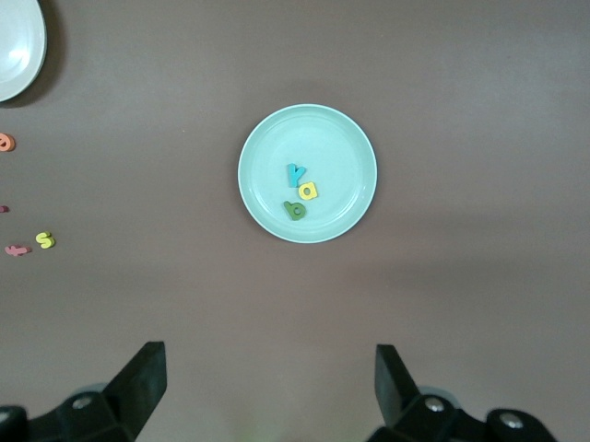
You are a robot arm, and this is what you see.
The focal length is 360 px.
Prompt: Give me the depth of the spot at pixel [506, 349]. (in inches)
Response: ~23.4 inches.

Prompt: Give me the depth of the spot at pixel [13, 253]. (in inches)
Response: ~22.1 inches.

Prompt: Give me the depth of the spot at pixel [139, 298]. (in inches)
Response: ~23.0 inches.

